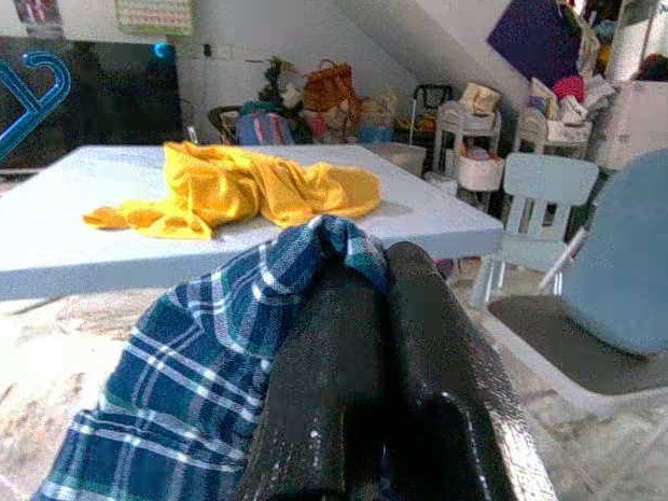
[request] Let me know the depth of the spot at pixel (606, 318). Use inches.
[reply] 36.5 inches.
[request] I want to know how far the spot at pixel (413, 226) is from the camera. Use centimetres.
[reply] 62.7 centimetres.
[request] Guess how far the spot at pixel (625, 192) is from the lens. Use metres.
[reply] 0.972 metres.
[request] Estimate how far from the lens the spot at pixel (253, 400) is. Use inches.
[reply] 3.7 inches.
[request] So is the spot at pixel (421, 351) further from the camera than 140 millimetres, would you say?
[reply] No.
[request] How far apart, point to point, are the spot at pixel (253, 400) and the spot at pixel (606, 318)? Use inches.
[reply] 40.6 inches.
